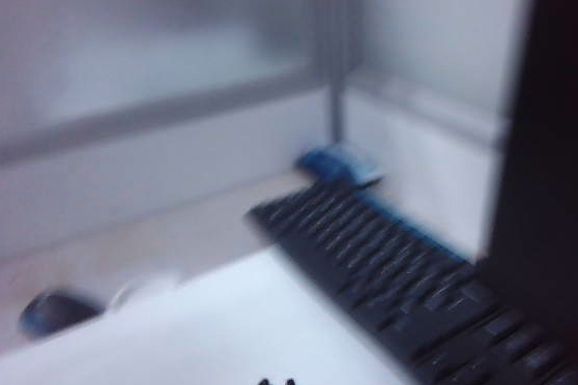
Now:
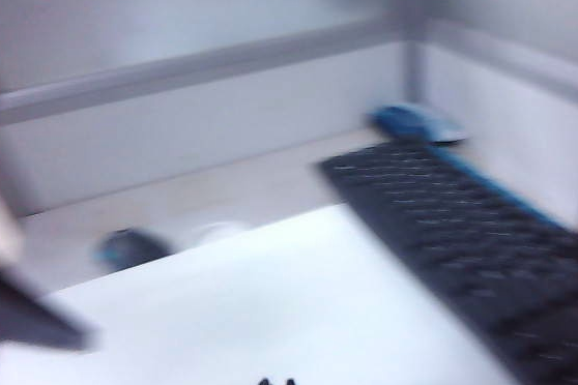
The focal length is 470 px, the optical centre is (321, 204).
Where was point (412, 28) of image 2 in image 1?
[330, 79]
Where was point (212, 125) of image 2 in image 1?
[141, 176]
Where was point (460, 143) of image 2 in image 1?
[378, 183]
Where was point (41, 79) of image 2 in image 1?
out of view
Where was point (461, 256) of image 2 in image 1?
[382, 292]
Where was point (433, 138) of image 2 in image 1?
[355, 178]
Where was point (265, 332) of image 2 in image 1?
[204, 381]
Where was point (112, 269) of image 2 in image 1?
[41, 330]
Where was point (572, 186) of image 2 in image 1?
[475, 220]
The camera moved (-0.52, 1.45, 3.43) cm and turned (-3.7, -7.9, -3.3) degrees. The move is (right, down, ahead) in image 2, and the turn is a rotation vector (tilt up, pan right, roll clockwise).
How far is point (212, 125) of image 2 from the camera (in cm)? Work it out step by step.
In image 1: (141, 176)
Lens distortion: small
Corrected for the turn = (141, 176) rotated by (3.7, 7.9, 3.3) degrees = (214, 139)
Parallax in y = 139 - 125 = 14 px
Pixels from centre = 139 - 204 = -65 px
Depth = (focal length * move down - pixels from centre * move ahead) / parallax = (470 * 1.45 - (-65) * 3.43) / 14 = (681.5 - (-222.95)) / 14 = 904.45 / 14 = 64.6 cm
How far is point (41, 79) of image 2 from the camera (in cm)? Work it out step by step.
In image 1: out of view, so can't triangulate
Depth: about 56.7 cm
